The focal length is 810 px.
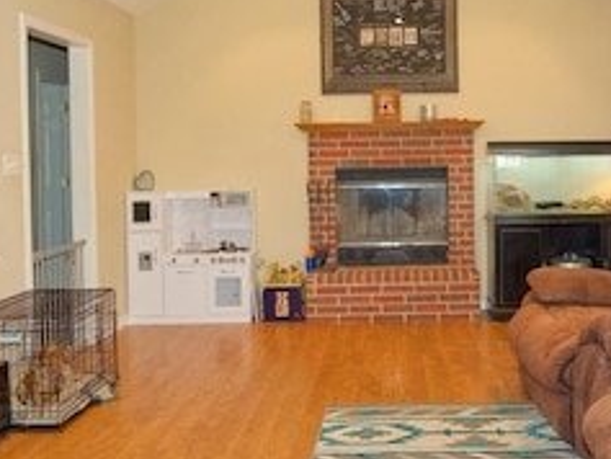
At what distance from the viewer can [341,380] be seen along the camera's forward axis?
176 inches

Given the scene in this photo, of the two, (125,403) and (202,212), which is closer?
(125,403)

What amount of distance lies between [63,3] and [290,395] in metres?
2.71

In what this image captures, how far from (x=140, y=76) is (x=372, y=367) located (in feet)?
10.3

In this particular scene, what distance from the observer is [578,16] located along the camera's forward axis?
6070 millimetres

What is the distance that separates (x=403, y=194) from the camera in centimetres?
628

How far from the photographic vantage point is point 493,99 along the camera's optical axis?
619 centimetres

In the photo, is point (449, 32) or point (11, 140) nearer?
point (11, 140)

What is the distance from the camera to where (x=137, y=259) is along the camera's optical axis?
20.1 ft

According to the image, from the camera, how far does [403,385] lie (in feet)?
14.2

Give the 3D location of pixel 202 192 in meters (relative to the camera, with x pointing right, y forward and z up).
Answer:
(-0.74, 6.18, 0.29)

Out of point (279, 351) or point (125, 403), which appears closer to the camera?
point (125, 403)

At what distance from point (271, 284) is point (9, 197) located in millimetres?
2217

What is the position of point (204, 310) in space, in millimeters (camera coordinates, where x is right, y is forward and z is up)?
(-700, 6108, -572)

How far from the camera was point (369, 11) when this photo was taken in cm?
620

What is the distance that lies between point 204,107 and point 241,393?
282cm

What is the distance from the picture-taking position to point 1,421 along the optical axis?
151 inches

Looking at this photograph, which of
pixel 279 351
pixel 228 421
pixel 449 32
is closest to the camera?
pixel 228 421

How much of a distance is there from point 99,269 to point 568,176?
137 inches

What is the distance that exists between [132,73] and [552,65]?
3.26 m

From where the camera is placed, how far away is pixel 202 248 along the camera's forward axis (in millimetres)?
6379

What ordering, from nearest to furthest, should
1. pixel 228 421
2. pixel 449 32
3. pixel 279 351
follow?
1. pixel 228 421
2. pixel 279 351
3. pixel 449 32

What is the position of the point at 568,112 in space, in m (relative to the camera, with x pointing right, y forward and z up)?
(2.07, 6.14, 0.92)
